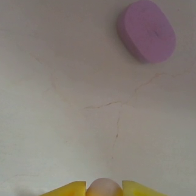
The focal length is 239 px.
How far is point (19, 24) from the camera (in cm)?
20.4
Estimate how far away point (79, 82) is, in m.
0.23
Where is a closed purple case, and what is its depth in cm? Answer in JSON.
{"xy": [146, 31], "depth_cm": 21.3}
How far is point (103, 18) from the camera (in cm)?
22.4
